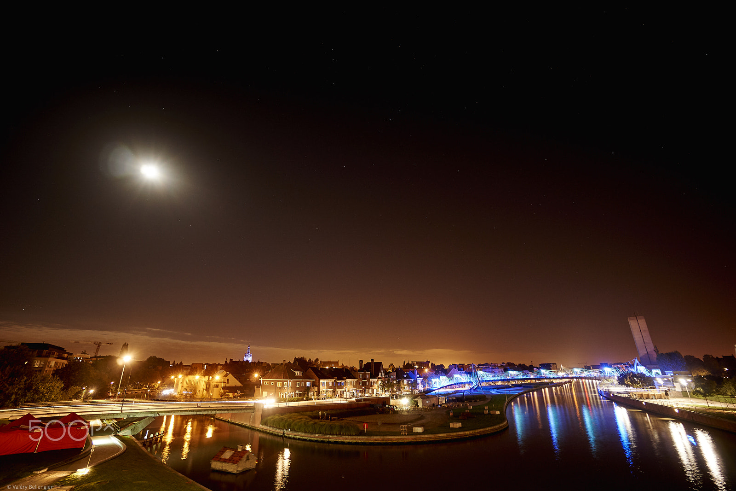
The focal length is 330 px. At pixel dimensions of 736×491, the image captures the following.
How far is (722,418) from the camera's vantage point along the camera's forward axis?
5131 cm

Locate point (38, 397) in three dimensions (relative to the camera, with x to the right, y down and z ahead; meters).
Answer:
(-48.72, 22.47, 48.12)

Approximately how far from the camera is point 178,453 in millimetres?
41094

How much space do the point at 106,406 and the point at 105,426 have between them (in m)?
4.16

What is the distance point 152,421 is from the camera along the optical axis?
63.9m

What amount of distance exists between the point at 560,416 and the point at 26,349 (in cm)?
10871

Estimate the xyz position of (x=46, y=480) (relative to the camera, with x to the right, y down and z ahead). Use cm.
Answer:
(-2230, 1627, 2256)

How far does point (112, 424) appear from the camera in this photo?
1718 inches

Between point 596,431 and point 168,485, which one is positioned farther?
point 596,431

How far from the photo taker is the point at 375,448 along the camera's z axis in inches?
1752

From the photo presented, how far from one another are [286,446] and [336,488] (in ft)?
57.6

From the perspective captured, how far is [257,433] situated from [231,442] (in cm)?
724

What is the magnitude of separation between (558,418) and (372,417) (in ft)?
140

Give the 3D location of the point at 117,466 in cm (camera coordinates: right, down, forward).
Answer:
(-2095, 1842, 2719)

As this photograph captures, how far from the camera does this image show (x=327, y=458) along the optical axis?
1588 inches

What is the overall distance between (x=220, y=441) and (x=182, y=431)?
12.5 m

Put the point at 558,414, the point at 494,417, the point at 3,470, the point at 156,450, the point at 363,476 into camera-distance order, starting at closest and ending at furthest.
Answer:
the point at 3,470 → the point at 363,476 → the point at 156,450 → the point at 494,417 → the point at 558,414

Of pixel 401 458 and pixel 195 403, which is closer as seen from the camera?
pixel 401 458

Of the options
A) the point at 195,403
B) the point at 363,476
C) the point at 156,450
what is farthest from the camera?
the point at 195,403

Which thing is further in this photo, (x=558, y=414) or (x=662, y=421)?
(x=558, y=414)

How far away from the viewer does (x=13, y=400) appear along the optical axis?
44281mm

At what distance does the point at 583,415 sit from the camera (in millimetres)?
75812

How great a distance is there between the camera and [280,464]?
3791 cm
